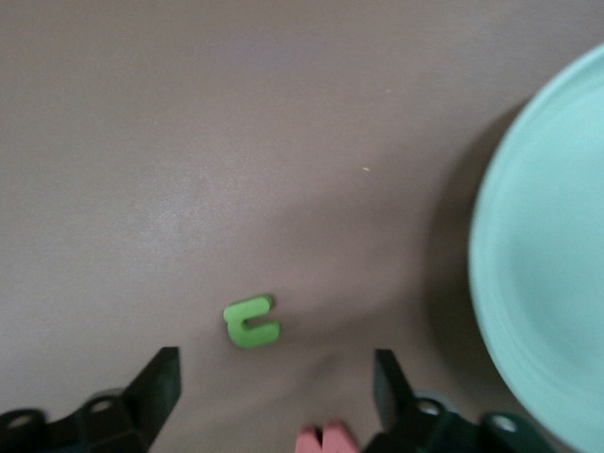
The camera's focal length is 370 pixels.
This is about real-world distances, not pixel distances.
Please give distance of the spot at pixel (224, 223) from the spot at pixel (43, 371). Between the spot at pixel (224, 223) and the spot at pixel (43, 371), the distance is 13.0 centimetres.
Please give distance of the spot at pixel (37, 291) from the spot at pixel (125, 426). Between the spot at pixel (37, 291) and the spot at pixel (125, 426), the distance is 13.5 centimetres.
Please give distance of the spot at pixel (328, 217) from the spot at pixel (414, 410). Between the spot at pixel (328, 217) and the spot at pixel (414, 410), the distance is 10.0 centimetres.
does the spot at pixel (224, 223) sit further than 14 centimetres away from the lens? Yes
